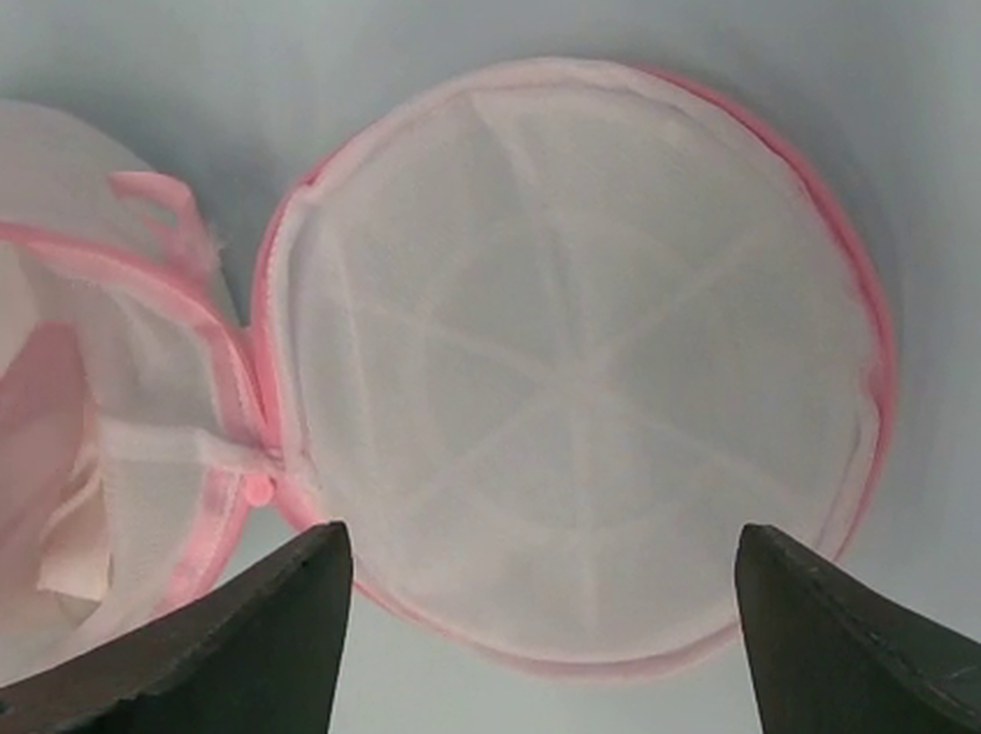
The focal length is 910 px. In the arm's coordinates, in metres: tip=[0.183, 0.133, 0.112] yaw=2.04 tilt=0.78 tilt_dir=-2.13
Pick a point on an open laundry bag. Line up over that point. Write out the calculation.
Open laundry bag: pixel (577, 361)
Going straight down, the gripper lands at: (714, 426)
Error right in the image ≈ -0.037 m
Error up in the image ≈ 0.015 m
Image right, in the arm's axes = (cos(yaw), sin(yaw)) = (cos(2.04), sin(2.04)) = (-0.452, 0.892)
Image up, in the arm's axes = (-sin(yaw), cos(yaw)) = (-0.892, -0.452)
Move = error right × image right + error up × image up = -0.037 × (-0.452, 0.892) + 0.015 × (-0.892, -0.452) = (0.003, -0.040) m
Target = tip + move = (0.183, 0.133) + (0.003, -0.040) = (0.186, 0.093) m
Length of the move = √(0.003² + (-0.040)²) = 0.040 m
Lined up already (within 0.02 m)? 0.040 ≥ 0.02, so no
